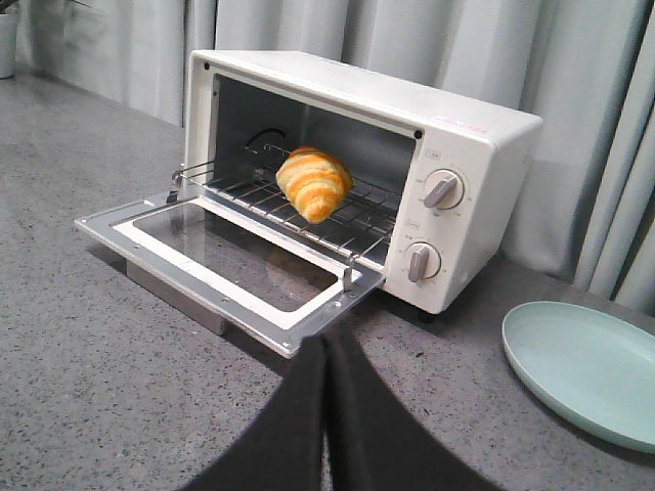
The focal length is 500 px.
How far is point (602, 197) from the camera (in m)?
0.639
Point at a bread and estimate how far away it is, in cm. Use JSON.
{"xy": [314, 181], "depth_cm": 53.5}
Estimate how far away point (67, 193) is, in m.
0.638
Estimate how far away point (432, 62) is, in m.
0.736
